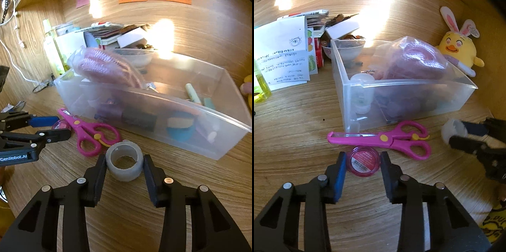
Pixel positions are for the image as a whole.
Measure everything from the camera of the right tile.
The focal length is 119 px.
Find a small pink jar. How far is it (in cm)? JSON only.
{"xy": [363, 164], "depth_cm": 11.7}
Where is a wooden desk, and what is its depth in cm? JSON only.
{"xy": [286, 136], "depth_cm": 13.6}
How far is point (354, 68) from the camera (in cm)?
23.4
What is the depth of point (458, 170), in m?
0.124
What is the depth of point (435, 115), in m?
0.182
